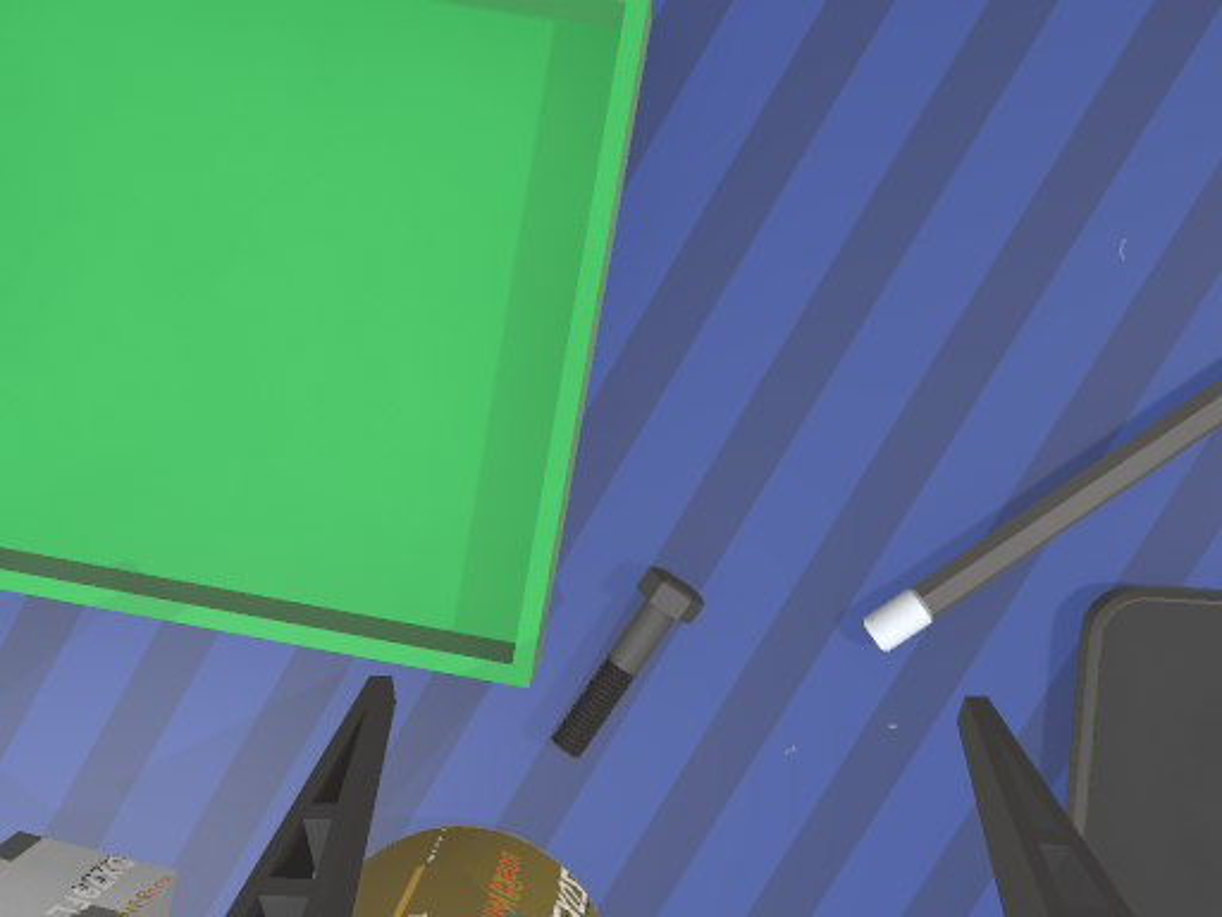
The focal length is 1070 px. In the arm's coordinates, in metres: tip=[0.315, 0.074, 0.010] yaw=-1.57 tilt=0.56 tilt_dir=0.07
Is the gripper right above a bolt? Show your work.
Bolt: at (628, 657)
Going straight down, the gripper lands at: (672, 606)
Offset right in the picture ≈ -0.008 m
Offset up in the picture ≈ -0.012 m
Picture right, in the arm's axes = (cos(yaw), sin(yaw)) = (cos(-1.57), sin(-1.57)) = (0.001, -1.000)
Picture up, in the arm's axes = (-sin(yaw), cos(yaw)) = (1.000, 0.001)
Move = offset right × picture right + offset up × picture up = -0.008 × (0.001, -1.000) + (-0.012) × (1.000, 0.001) = (-0.012, 0.008) m
Goal = tip + move = (0.315, 0.074) + (-0.012, 0.008) = (0.303, 0.082) m
Distance to move = √((-0.012)² + 0.008²) = 0.014 m
Lined up (within 0.02 m)? 0.014 < 0.02, so yes
